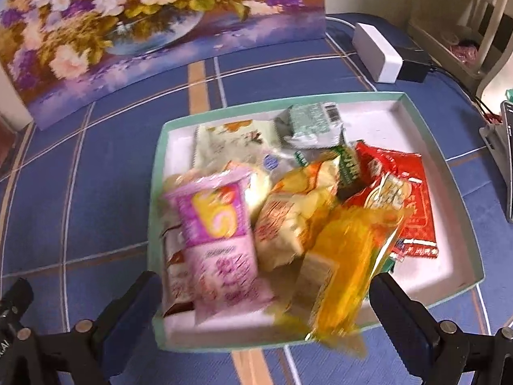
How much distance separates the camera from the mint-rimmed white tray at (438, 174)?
About 22.1 cm.

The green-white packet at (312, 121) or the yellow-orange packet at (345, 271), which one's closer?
The yellow-orange packet is the nearer one.

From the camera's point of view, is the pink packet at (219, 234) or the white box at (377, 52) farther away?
The white box is the farther one.

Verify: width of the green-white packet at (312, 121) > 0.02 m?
Yes.

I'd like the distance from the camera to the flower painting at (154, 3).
It's roughly 26.1 cm from the lens.

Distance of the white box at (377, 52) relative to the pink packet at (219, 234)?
Best guess: 31.8 cm.

